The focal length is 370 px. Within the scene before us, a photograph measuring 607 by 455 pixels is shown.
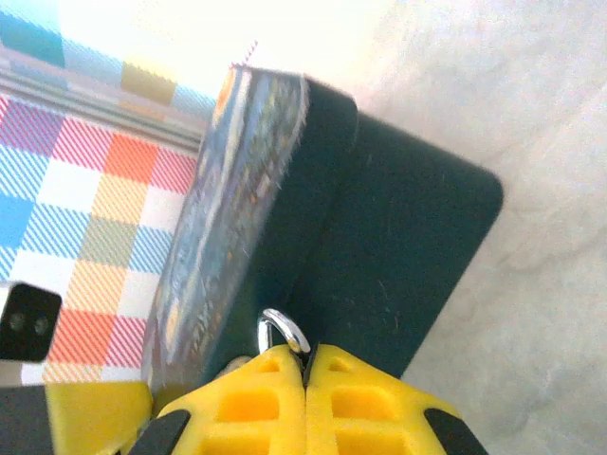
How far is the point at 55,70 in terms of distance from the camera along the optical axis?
0.659 m

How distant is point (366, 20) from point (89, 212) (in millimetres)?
647

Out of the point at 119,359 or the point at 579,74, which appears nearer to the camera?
the point at 579,74

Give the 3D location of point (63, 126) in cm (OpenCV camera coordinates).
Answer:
(-45.3, -19.7, 70.9)

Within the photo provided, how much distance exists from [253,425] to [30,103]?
84.3 cm

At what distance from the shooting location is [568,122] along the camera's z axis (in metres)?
0.106

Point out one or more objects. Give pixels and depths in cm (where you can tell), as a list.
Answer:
- tin (398, 246): 11.4 cm
- padlock (283, 334)

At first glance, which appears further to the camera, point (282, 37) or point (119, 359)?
point (119, 359)

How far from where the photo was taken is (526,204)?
0.112 metres

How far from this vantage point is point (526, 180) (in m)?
0.113

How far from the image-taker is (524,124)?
0.388 ft

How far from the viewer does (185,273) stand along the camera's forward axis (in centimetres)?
16.7

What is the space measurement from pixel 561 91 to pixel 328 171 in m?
0.077

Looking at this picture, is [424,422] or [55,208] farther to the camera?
[55,208]

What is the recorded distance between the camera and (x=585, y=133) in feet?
0.333

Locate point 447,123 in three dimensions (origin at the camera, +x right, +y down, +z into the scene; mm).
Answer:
(60, -42, 149)

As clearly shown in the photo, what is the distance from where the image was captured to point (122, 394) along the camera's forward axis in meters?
0.156

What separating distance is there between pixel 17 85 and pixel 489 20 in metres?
0.804
